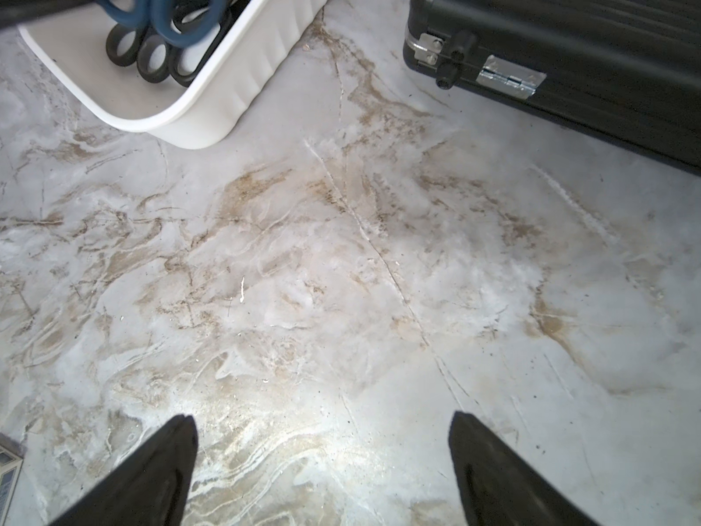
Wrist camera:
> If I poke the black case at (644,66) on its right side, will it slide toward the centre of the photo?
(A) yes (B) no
(A)
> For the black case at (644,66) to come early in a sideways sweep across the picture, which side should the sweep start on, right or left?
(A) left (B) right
(B)
